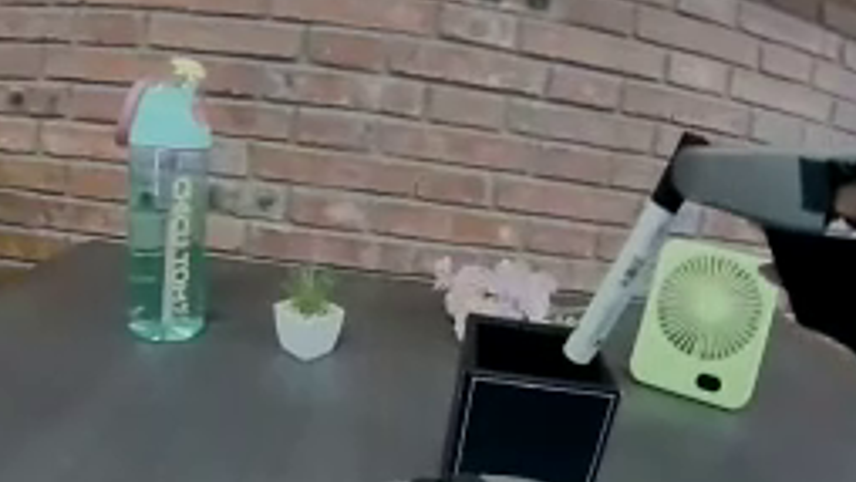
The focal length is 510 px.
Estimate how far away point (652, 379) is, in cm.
53.4
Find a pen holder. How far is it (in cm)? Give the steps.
Pixel: (534, 412)
Edge pixels: (457, 396), (614, 415)
Apparent span = √((614 − 457)² + (415 − 396)²) = 158 px
Physical span ≈ 9.0 cm
Distance from the camera = focal length × physical span ÷ apparent span = 510 × 9.0 ÷ 158 = 29.1 cm
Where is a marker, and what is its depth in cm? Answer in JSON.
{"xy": [668, 203], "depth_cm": 23.3}
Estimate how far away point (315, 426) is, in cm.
38.4
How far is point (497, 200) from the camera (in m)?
0.78
